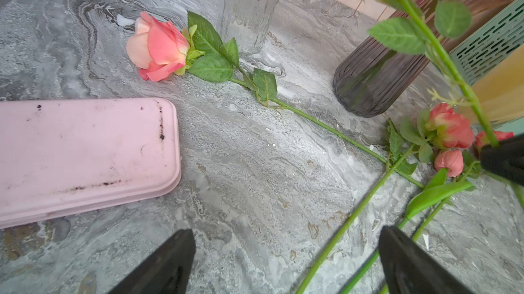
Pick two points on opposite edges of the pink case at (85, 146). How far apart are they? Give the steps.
True size ≈ 9.1 cm
Opposite edges: (84, 99), (88, 210)
Apparent size = √((88 − 84)² + (210 − 99)²) = 111 px
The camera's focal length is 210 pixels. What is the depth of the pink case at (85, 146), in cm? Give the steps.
Distance from the camera = focal length × true size ÷ apparent size = 210 × 9.1 ÷ 111 = 17.2 cm
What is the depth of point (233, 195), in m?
0.220
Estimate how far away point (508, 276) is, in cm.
29.4
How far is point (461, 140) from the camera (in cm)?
33.5
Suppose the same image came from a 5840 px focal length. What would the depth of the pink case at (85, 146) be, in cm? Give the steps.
Distance from the camera = focal length × true size ÷ apparent size = 5840 × 9.1 ÷ 111 = 478.8 cm
